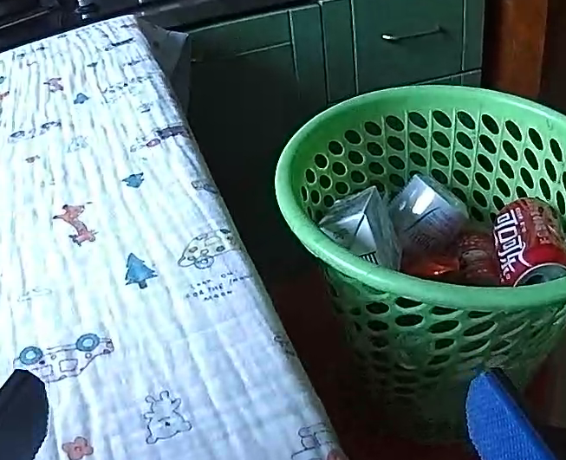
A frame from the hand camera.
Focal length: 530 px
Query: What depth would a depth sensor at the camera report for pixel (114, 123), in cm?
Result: 44.4 cm
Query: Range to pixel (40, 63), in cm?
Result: 61.3 cm
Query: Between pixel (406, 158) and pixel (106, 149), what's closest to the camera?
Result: pixel (106, 149)
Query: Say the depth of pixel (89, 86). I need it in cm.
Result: 52.4 cm
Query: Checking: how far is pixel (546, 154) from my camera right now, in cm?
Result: 43.3 cm
